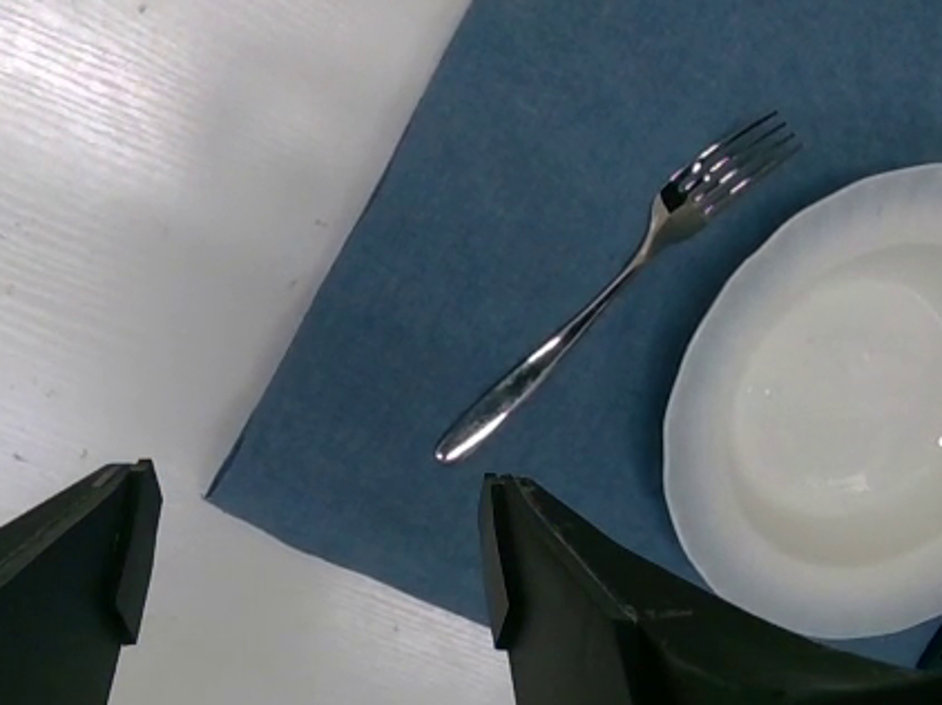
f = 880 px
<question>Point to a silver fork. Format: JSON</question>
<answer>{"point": [679, 219]}</answer>
